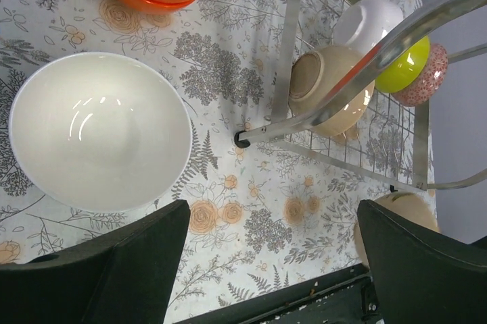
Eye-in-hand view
side shift to align with the white bowl at pixel 99,121	Left 6.1 inches.
forward reach from the gripper tips to the red patterned bowl at pixel 416,94	12.9 inches.
fingertip-to-red patterned bowl at pixel 416,94 lateral offset	Right 9.2 inches.
the white bowl at pixel 99,121 offset from the fingertips along pointing direction	4.3 inches.
